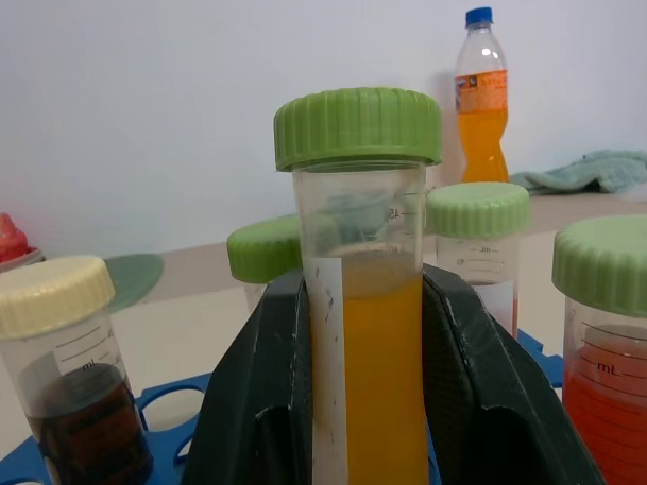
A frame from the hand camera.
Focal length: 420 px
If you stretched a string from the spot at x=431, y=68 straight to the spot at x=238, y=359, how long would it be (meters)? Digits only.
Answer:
0.58
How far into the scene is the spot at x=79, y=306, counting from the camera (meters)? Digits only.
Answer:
0.12
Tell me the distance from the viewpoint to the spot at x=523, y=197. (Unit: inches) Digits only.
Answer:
6
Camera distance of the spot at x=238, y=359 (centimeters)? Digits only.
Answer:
7
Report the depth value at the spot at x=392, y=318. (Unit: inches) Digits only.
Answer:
3
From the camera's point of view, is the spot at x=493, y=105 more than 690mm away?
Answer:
No.
